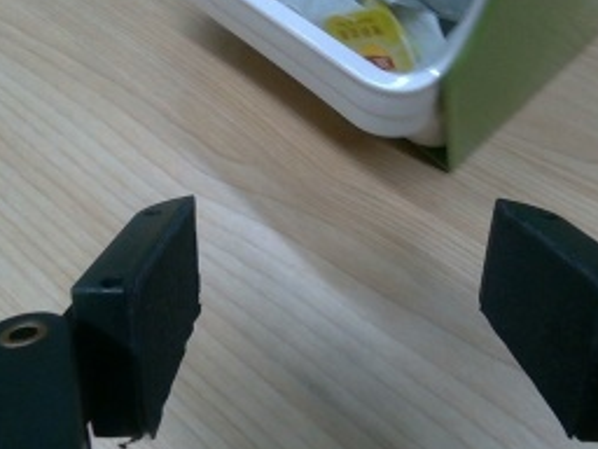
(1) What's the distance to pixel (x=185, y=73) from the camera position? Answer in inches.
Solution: approx. 8.5 in
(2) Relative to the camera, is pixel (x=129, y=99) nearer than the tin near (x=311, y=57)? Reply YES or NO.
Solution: NO
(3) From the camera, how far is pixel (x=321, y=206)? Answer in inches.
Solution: approx. 7.2 in
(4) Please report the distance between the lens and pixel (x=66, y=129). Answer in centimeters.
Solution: approx. 20.0 cm
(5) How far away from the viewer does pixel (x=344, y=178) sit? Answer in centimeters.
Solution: approx. 18.8 cm
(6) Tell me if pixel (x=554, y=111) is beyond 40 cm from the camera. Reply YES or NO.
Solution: NO
